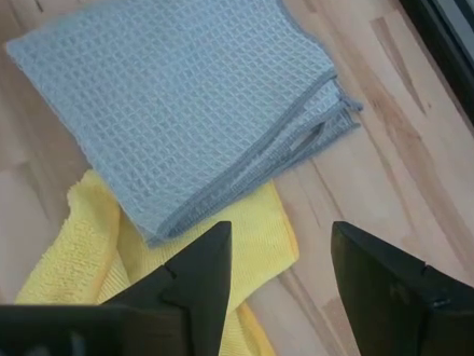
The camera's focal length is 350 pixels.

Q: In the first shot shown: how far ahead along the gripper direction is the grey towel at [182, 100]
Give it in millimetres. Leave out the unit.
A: 170
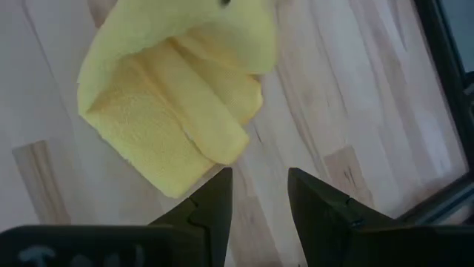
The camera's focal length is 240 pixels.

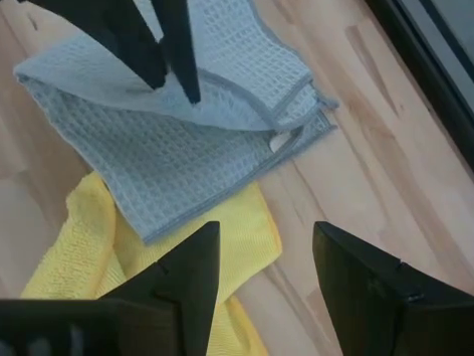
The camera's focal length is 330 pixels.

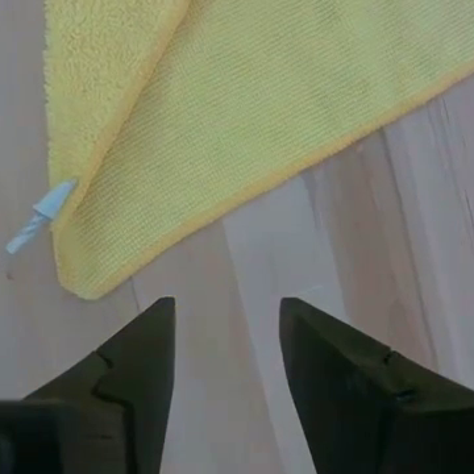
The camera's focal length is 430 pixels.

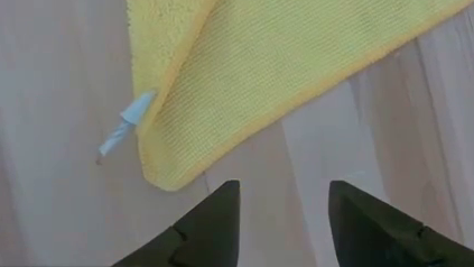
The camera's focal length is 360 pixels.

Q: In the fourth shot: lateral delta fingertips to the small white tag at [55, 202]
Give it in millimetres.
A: 67 left
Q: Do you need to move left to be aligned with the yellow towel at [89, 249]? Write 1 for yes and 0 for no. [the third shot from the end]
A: 1
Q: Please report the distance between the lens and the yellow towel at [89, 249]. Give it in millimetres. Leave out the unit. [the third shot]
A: 201
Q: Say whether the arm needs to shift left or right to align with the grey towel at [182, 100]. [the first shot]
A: left
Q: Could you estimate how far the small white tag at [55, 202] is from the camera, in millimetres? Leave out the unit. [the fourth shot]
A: 180
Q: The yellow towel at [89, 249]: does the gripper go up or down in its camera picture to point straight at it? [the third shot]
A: down
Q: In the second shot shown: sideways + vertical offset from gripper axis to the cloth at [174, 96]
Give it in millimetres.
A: 67 left; 13 up
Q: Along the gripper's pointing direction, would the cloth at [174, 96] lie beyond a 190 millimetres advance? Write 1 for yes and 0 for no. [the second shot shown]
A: 0
